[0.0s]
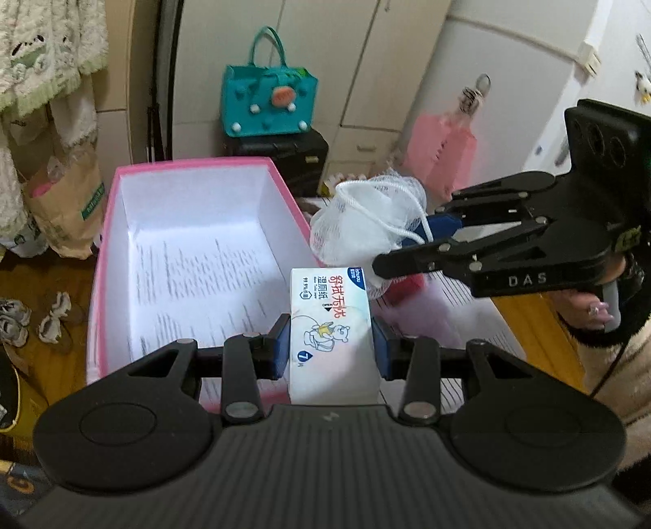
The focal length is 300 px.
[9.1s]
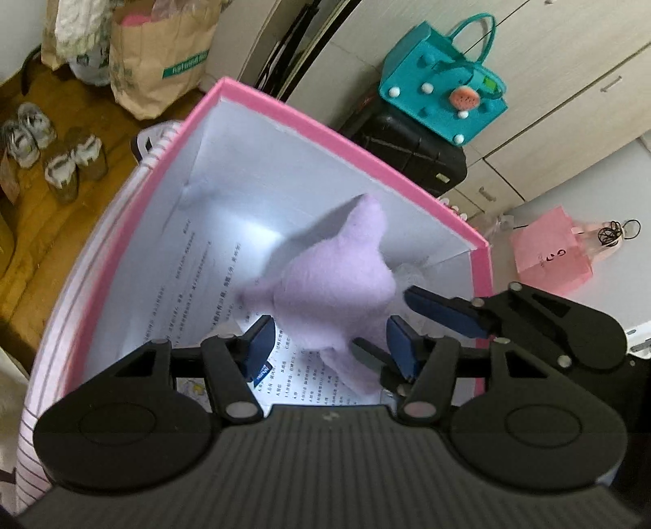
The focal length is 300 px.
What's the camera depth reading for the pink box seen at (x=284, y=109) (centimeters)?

13.9

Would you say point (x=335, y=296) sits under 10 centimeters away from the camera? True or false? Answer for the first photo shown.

False.

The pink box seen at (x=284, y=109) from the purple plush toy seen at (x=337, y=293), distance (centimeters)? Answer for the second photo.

9.6

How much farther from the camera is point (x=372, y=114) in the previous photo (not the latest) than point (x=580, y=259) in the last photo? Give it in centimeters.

51.2

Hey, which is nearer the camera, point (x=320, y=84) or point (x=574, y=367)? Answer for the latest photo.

point (x=574, y=367)

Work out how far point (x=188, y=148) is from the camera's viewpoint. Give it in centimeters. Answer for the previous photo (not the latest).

100.5

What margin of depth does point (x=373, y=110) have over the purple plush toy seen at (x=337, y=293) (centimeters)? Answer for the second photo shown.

54.7

